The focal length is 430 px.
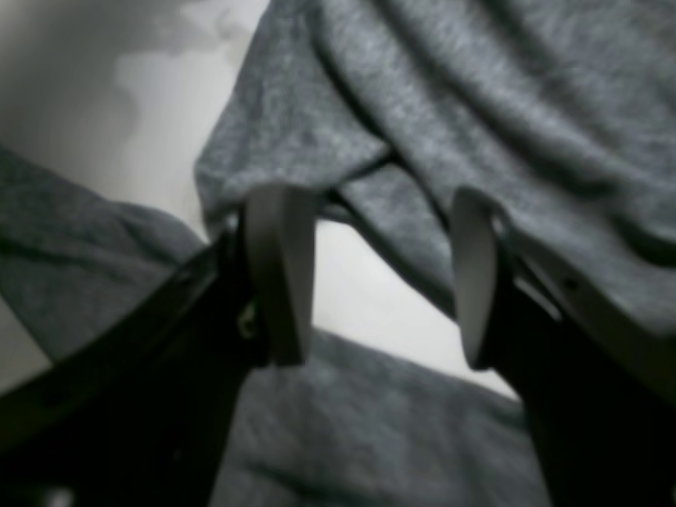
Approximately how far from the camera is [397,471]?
0.15m

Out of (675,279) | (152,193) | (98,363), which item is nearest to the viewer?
(98,363)

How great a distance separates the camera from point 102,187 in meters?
0.23

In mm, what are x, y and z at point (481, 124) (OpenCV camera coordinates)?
(66, -59, 190)

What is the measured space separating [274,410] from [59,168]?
6.79 inches

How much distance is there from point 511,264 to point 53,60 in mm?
296

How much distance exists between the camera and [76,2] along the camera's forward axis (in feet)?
0.94

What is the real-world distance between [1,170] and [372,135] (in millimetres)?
191

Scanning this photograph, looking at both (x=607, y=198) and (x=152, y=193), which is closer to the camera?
(x=607, y=198)

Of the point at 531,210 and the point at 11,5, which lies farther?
the point at 11,5

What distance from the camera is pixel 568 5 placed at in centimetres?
20.1

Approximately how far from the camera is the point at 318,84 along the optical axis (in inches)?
8.57

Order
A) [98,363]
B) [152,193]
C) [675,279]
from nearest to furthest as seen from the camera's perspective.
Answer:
[98,363], [675,279], [152,193]

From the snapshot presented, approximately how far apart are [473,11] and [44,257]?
24.3 cm

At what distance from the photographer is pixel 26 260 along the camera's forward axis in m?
0.21

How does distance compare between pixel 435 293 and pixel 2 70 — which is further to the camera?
pixel 2 70

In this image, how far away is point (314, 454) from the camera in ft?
0.51

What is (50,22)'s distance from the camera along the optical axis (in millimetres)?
283

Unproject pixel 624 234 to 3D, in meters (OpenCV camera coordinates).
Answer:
(0.116, -0.008, 0.161)

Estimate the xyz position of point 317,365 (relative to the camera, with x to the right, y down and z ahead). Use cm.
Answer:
(-0.7, 4.3, 16.7)

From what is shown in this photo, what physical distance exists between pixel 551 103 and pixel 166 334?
0.19 meters

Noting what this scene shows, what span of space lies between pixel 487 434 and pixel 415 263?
0.07m

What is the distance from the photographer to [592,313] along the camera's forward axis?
0.07 meters
